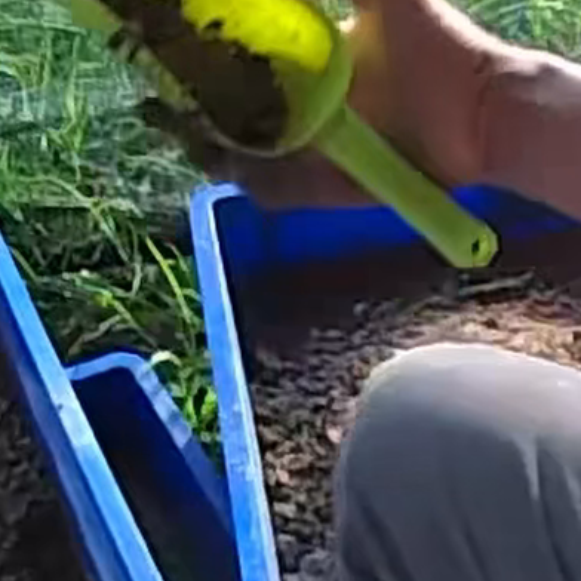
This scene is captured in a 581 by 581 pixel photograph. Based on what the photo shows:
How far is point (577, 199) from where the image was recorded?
464 millimetres

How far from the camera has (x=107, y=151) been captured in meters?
1.28

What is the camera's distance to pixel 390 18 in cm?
47.5

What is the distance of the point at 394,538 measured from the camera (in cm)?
56.0

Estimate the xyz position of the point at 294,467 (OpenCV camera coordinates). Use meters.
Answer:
(0.002, 0.134, 0.925)

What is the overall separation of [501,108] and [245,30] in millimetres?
118

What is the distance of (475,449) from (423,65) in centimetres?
16.4

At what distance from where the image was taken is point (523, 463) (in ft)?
1.66

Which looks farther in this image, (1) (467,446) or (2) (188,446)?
(2) (188,446)

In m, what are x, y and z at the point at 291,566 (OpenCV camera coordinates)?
(-0.001, 0.196, 0.874)

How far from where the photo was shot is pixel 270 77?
51.0cm

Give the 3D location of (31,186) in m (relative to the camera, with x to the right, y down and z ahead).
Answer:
(-0.271, -0.108, 1.207)

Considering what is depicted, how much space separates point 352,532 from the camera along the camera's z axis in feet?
1.95

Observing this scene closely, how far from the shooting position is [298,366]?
1021mm

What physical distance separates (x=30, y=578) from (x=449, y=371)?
1.590 feet

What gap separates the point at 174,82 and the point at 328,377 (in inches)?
21.89

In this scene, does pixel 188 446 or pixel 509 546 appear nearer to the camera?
pixel 509 546

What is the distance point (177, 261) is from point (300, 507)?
0.41 metres

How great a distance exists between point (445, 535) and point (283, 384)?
48.2 centimetres

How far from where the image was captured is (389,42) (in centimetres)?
47.6
